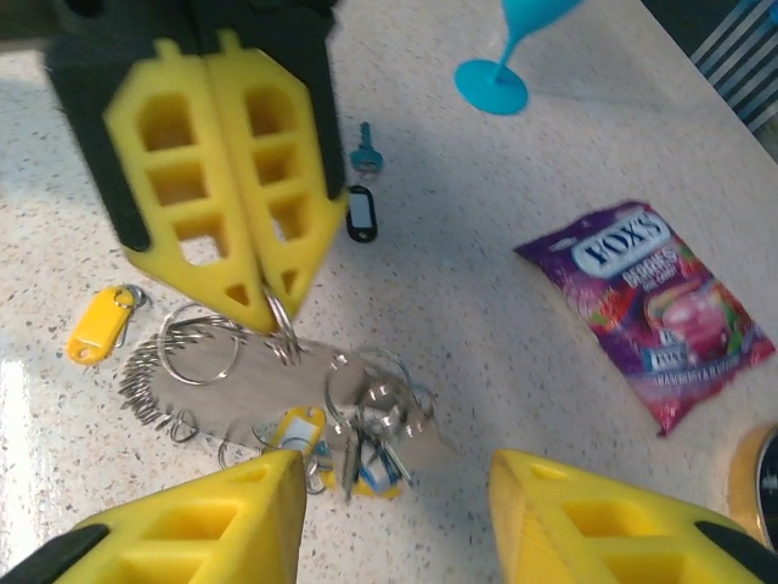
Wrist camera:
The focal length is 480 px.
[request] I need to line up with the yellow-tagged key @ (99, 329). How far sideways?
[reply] left: 167 millimeters
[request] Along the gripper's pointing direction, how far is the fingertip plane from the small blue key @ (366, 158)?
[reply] 314 millimeters
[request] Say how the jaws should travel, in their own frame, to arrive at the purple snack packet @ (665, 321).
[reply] right: 188 millimeters, down: 89 millimeters, forward: 220 millimeters
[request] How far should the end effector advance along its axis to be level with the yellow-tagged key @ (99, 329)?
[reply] 162 millimeters
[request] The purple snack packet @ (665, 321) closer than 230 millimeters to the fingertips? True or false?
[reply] false
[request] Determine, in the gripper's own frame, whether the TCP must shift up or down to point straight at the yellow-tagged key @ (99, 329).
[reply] down
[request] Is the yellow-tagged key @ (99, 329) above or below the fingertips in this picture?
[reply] above
